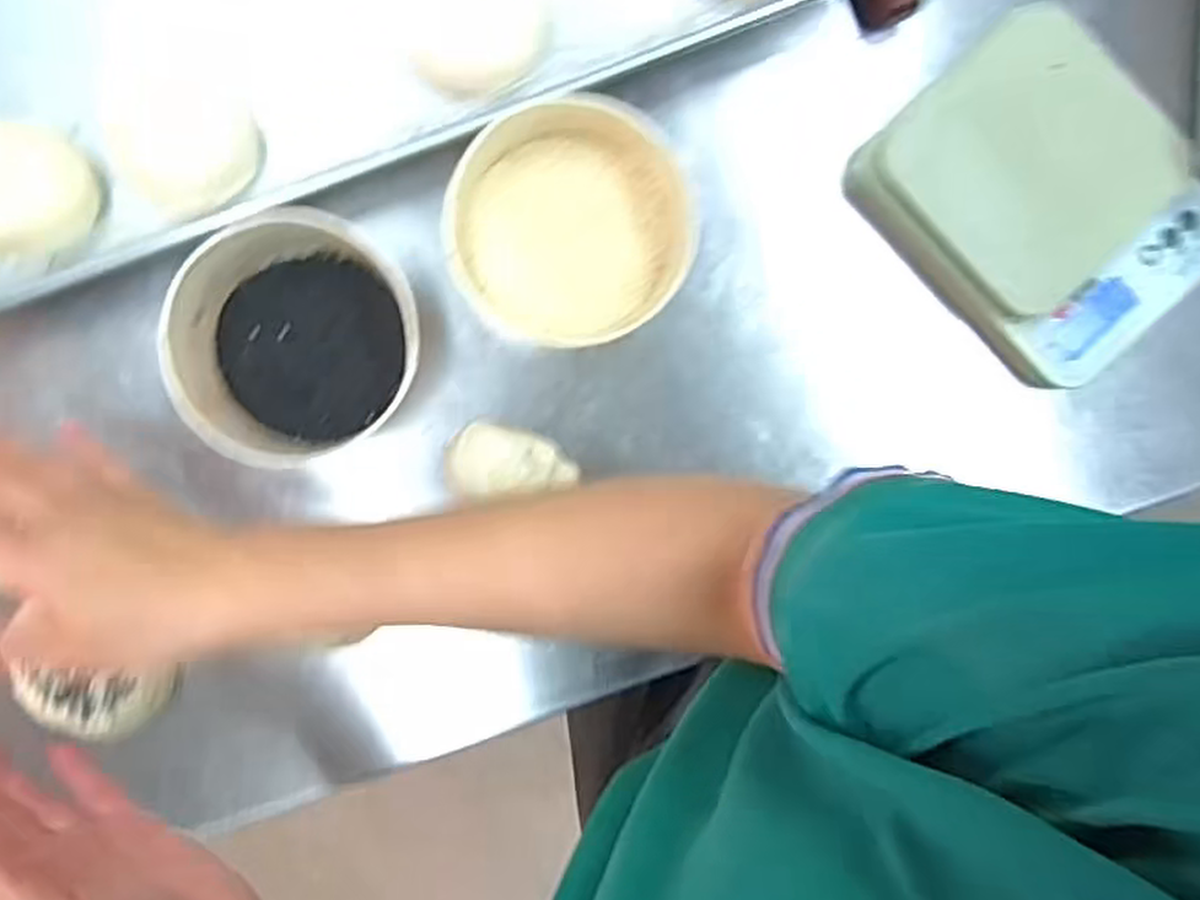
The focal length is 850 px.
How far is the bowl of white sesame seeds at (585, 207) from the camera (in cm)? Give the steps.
Edges: (442, 222), (697, 222)
Actual size ≈ 14.4 cm
Size in the image = 697 − 442 = 255 px
Depth = focal length × actual size ÷ size in the image = 850 × 14.4 ÷ 255 = 48.0 cm
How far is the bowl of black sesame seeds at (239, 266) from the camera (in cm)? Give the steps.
Edges: (156, 338), (420, 338)
Actual size ≈ 14.7 cm
Size in the image = 420 − 156 = 264 px
Depth = focal length × actual size ÷ size in the image = 850 × 14.7 ÷ 264 = 47.3 cm
